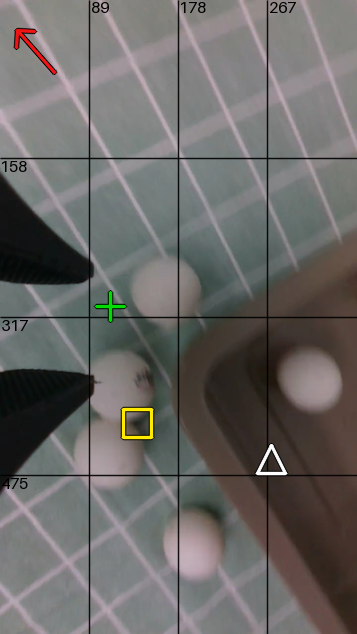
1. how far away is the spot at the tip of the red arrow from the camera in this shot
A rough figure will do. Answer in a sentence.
The distance from the camera to the spot at the tip of the red arrow is 24 cm.
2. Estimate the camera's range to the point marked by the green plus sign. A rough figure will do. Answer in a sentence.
The photo places the point marked by the green plus sign at a depth of 28 cm.
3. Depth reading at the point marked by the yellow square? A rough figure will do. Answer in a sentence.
Looking through the camera, the point marked by the yellow square is about 29 cm away.
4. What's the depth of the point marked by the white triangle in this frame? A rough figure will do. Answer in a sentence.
From the lens, the point marked by the white triangle is about 32 cm away.
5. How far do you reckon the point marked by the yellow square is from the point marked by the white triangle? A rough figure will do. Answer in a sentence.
A straight line from the point marked by the yellow square to the point marked by the white triangle would be 11 cm long.
